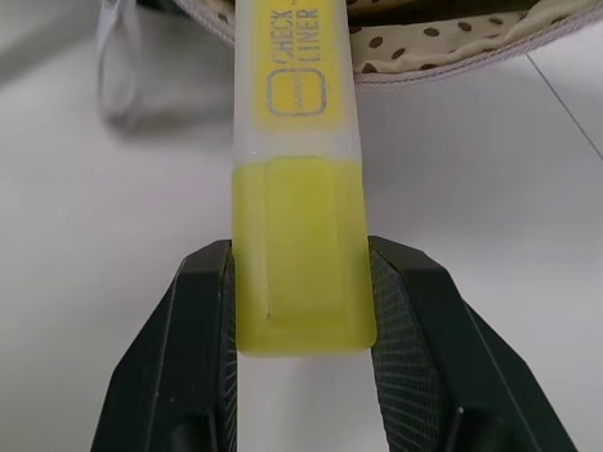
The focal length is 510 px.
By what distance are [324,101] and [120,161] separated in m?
0.09

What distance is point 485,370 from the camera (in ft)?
0.21

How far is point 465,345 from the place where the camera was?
0.220 ft

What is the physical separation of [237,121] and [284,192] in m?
0.02

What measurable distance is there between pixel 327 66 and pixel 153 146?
0.09 m

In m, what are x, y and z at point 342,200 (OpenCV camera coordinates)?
(0.007, -0.005, 0.093)

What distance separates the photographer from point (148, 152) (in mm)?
169

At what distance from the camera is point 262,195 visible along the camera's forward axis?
3.70 inches

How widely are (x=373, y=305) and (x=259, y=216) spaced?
0.083 ft

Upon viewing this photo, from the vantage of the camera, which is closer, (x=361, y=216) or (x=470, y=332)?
(x=470, y=332)

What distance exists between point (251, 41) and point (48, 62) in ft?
0.33

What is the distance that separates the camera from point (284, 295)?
88 millimetres

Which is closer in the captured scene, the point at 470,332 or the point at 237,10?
the point at 470,332

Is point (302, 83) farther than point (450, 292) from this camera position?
Yes

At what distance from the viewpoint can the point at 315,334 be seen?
86mm

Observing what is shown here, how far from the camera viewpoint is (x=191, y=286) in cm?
7.5

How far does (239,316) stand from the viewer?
8.8 cm

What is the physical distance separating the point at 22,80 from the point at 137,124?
1.64 inches

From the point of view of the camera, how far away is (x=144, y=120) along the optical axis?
172 mm

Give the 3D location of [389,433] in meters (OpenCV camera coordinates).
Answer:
(0.014, 0.034, 0.084)

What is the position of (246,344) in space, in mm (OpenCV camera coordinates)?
(-9, 20, 86)
